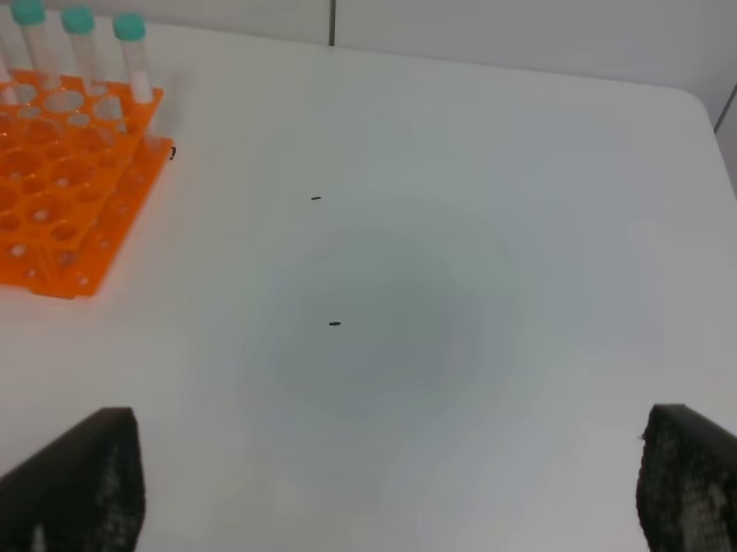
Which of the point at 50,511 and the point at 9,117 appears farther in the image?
the point at 9,117

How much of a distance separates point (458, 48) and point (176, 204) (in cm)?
32.5

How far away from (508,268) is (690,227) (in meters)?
0.159

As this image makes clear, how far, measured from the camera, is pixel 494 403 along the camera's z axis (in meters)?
0.439

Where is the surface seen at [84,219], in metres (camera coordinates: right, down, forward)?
(-0.180, -0.036, 0.444)

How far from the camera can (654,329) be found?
19.12 inches

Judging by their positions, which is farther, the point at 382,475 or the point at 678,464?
the point at 382,475

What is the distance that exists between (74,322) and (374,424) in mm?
208

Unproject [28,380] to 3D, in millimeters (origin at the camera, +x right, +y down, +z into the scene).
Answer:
(-208, 63, 430)

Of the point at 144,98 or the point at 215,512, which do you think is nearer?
the point at 215,512

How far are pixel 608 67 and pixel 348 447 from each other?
1.546ft

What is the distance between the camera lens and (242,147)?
0.588 meters

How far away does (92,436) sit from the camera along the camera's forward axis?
10.4cm

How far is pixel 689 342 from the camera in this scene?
0.480 metres

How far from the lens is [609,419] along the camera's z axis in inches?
17.18

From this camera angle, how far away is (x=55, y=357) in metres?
0.442

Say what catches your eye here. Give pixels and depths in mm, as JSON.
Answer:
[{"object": "table", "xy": [484, 207], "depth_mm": 558}]

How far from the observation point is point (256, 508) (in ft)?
1.264
